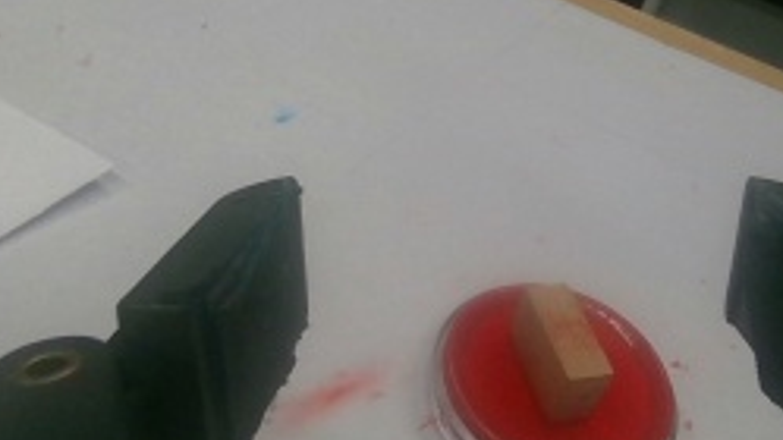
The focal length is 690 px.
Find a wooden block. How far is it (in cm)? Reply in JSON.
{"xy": [564, 350], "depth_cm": 19.5}
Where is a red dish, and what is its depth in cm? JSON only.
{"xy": [488, 416], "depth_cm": 19.8}
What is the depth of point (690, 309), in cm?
27.9
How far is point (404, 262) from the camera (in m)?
0.262
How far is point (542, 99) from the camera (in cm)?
38.4
